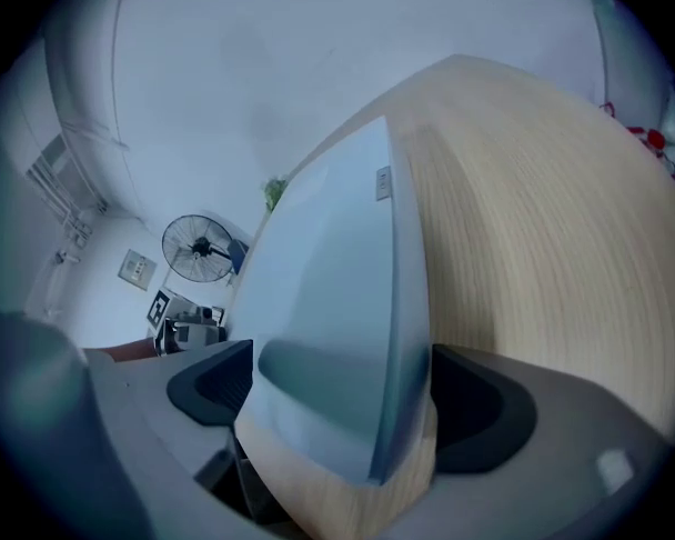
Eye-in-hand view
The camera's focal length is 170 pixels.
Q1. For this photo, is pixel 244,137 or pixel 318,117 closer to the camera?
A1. pixel 318,117

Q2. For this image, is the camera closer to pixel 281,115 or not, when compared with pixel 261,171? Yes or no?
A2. yes

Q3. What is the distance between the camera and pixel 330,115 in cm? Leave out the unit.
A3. 52.4

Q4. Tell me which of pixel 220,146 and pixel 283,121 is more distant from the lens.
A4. pixel 220,146

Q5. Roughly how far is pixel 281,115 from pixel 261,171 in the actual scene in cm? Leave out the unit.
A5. 38.5

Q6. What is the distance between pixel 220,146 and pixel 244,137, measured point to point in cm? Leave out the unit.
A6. 19.9

